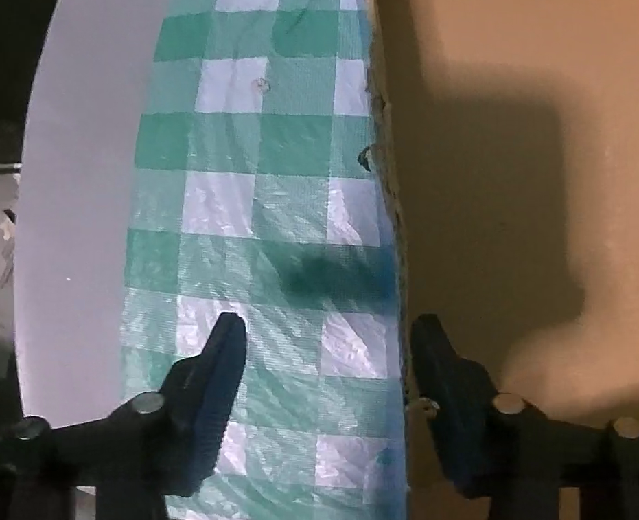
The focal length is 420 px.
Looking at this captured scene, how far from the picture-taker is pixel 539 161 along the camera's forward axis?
176mm

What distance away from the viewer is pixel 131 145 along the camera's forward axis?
197 millimetres

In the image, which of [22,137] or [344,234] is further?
[22,137]

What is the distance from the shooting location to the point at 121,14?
0.655 ft

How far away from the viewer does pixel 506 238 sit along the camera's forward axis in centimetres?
17.8

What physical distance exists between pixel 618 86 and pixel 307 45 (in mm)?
169

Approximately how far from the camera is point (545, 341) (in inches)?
6.91

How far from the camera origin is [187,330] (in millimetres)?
194

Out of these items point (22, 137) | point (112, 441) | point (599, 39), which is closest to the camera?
point (112, 441)

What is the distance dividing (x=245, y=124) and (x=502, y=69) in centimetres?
13.0

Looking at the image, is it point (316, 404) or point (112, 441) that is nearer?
point (112, 441)

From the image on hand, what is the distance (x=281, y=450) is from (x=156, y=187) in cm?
14.1

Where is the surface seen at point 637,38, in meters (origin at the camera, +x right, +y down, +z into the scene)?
(0.187, -0.123, 0.168)

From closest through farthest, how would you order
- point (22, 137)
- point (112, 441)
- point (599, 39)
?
point (112, 441)
point (599, 39)
point (22, 137)

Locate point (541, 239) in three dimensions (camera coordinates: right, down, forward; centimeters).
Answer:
(10.3, -0.7, 17.6)

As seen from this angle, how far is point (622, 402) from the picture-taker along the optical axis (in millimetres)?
170

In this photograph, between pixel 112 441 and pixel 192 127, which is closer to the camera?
pixel 112 441

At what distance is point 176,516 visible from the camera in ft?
0.63

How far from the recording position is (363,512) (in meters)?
0.18

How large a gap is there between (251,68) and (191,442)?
0.572 ft

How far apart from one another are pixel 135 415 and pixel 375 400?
12.9 cm

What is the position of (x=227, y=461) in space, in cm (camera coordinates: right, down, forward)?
(-4.6, 10.2, 19.1)

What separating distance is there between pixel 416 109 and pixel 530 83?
6.2 centimetres
